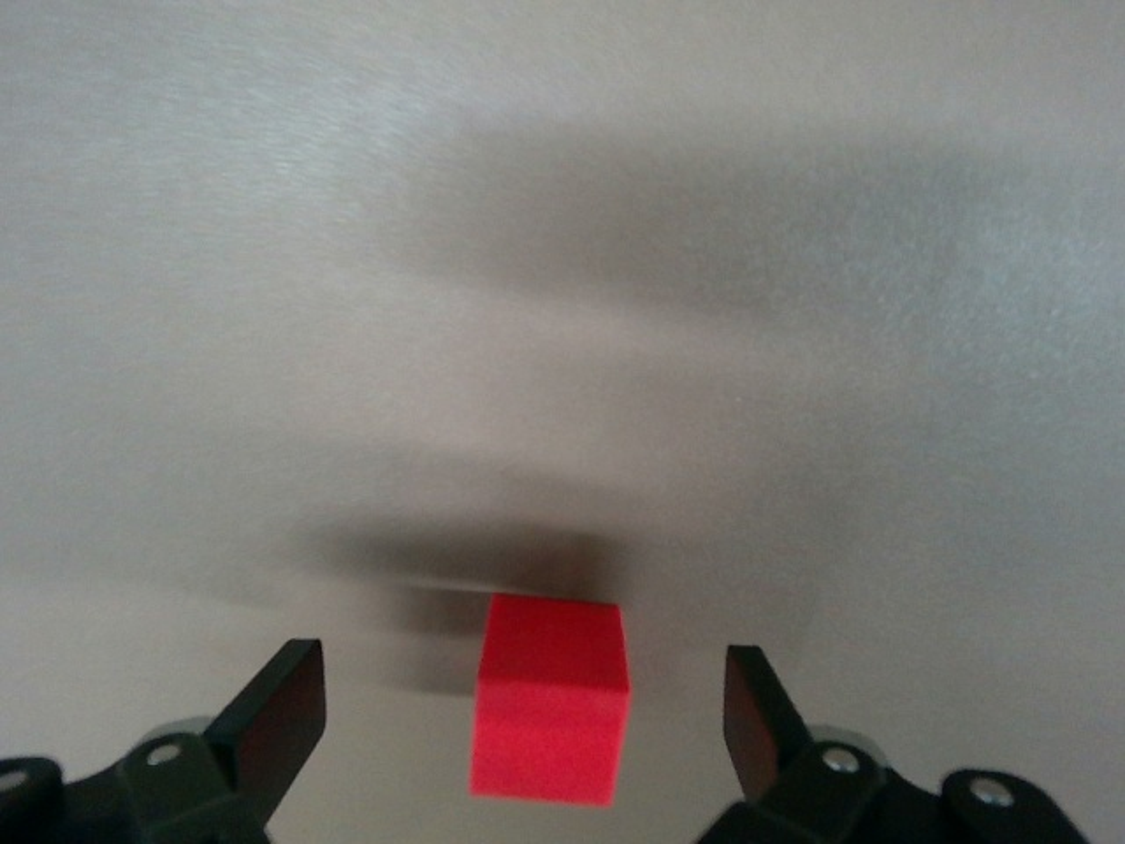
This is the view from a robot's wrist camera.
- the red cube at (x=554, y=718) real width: 3 cm
